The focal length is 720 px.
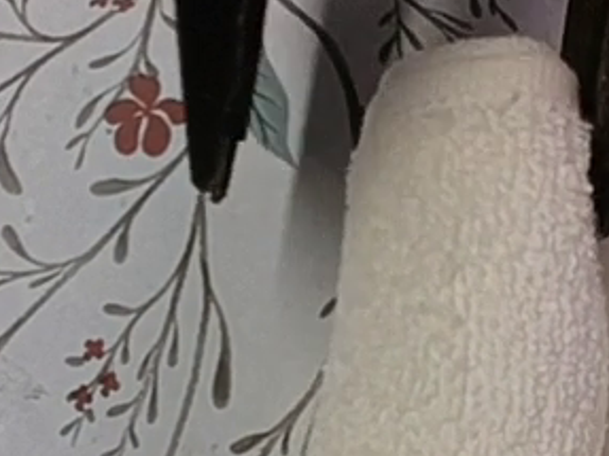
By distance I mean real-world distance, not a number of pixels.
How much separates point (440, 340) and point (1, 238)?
3.14 inches

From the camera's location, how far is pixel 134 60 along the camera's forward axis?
0.131 meters

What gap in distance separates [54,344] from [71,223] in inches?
0.84

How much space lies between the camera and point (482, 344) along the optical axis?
9.3 cm

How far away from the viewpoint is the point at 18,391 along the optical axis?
117 mm

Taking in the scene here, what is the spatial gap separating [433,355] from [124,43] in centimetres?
8.2

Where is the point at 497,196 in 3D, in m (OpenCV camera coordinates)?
(0.026, -0.004, 0.094)

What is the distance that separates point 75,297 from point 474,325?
6.8cm

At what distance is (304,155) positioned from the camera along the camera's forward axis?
0.127 metres

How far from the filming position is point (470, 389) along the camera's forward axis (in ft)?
0.301

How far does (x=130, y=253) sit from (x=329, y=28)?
55mm

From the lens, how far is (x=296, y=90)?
13.0 centimetres

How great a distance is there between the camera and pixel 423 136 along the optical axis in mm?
96

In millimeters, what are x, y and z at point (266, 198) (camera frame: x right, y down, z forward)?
(-7, -5, 126)

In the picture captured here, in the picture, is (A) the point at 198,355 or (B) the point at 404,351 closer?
(B) the point at 404,351

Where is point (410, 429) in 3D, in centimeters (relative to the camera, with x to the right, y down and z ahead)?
(1.4, 2.7, 9.2)

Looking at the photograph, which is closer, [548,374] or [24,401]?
[548,374]

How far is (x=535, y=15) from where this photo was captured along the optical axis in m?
0.135

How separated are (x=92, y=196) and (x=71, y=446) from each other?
0.144 feet

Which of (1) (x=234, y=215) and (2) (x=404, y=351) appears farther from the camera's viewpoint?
(1) (x=234, y=215)

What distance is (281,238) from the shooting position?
124mm
